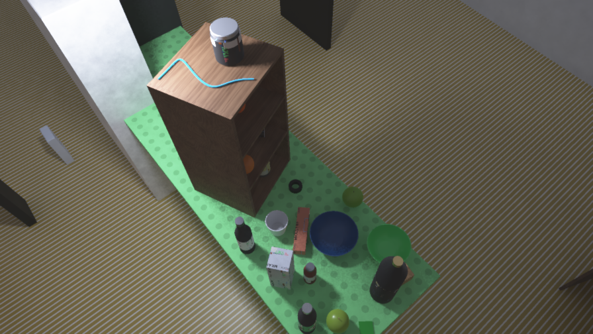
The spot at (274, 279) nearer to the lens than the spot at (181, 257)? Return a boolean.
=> true
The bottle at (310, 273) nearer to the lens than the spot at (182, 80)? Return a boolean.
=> false
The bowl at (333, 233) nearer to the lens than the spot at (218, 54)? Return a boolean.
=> false
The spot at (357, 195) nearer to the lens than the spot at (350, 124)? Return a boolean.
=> true
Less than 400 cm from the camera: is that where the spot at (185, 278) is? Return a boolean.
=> true
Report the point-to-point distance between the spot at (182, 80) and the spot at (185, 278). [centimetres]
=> 139 cm
